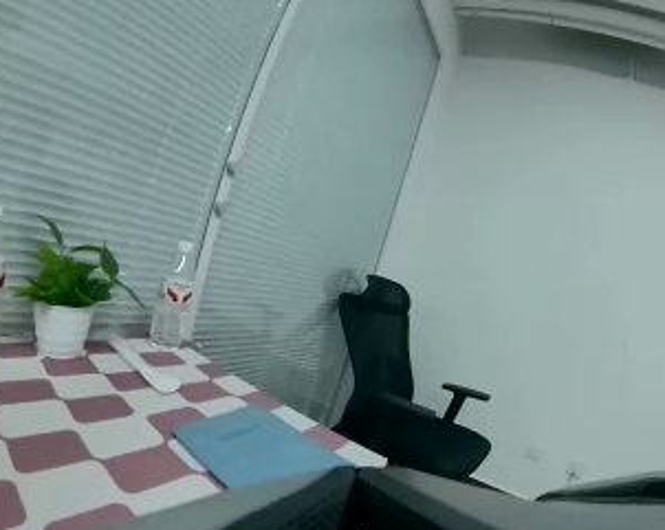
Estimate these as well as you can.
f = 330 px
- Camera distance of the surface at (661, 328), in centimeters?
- The surface at (661, 328) is at a depth of 125.5 centimetres.
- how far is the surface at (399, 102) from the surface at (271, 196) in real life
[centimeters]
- A string stretched from the surface at (271, 196) to the surface at (399, 102) would measure 93.7 centimetres.
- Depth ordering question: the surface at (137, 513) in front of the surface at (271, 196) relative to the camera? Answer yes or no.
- yes
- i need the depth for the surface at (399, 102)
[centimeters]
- In camera coordinates, the surface at (399, 102) has a depth of 154.1 centimetres.
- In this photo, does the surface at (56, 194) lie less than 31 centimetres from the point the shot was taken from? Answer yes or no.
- no
